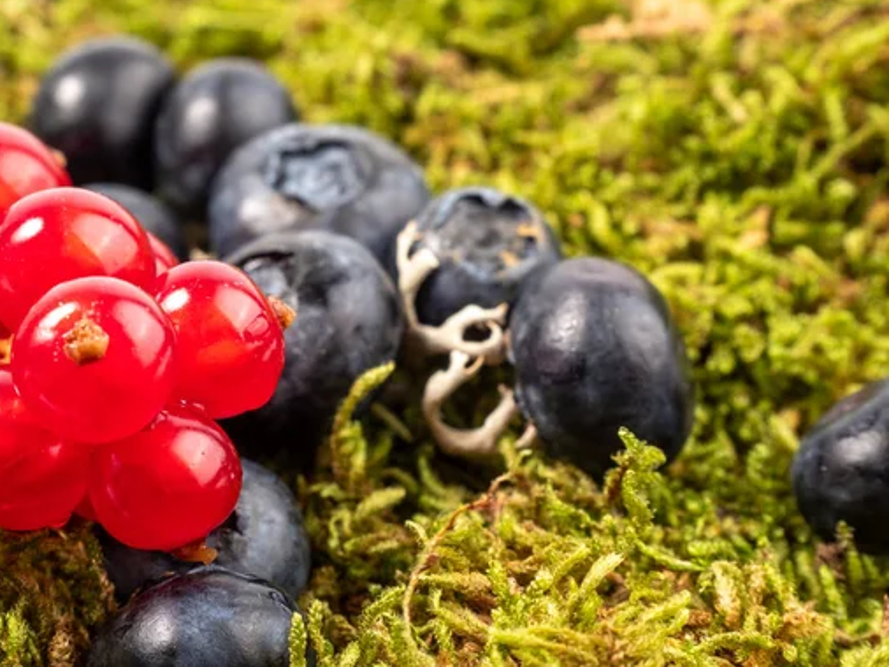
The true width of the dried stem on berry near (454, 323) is 6 mm.
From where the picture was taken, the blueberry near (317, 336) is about 107 mm away.
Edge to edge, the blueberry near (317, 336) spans 14 mm.
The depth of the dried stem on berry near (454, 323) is 113 mm.
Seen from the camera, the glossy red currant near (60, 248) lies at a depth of 93 mm.
